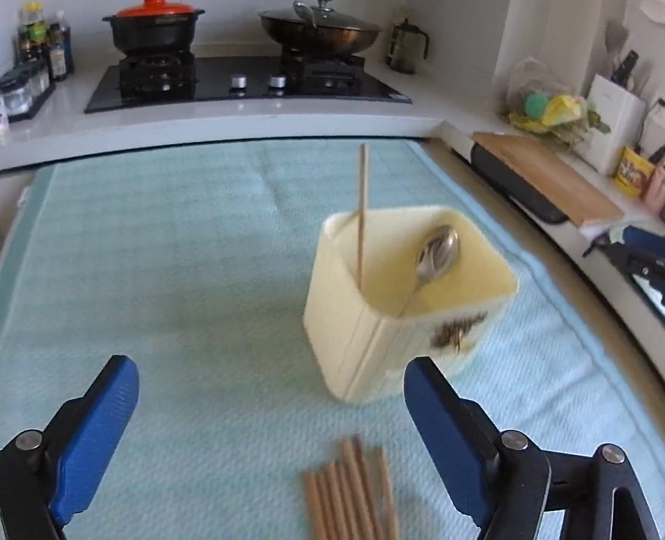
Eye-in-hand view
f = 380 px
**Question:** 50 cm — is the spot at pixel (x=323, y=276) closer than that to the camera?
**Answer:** Yep.

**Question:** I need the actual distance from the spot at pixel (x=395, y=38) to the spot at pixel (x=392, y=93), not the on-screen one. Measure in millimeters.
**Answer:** Approx. 419 mm.

